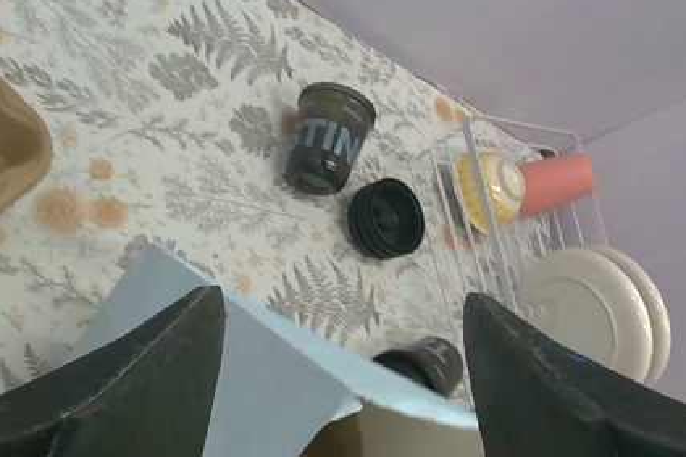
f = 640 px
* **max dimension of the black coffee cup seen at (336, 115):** 115 millimetres.
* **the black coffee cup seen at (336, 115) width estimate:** 71 millimetres.
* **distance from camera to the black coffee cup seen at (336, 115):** 655 millimetres.
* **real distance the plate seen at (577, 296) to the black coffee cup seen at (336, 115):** 368 millimetres.
